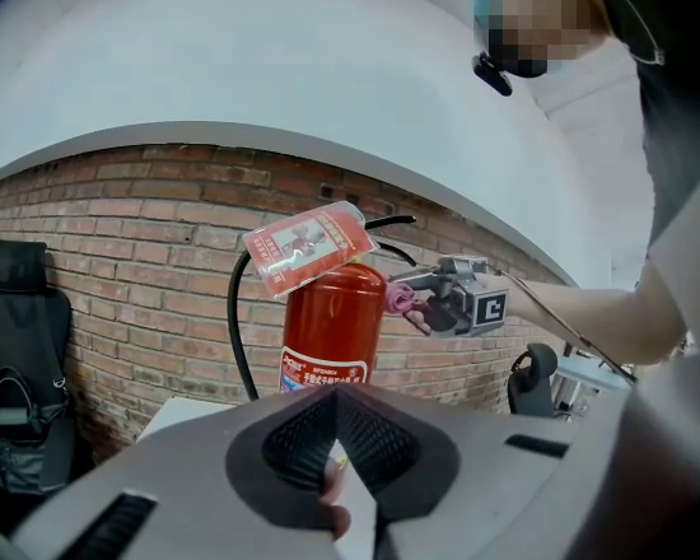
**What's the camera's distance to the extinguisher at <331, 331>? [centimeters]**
20.0 centimeters

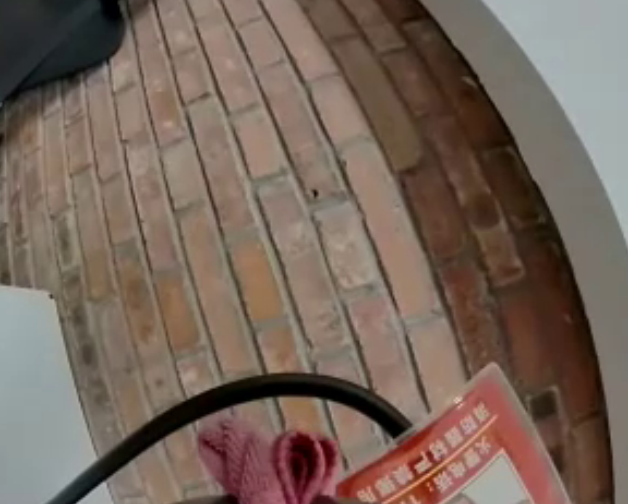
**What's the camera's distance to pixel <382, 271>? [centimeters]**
40.4 centimeters

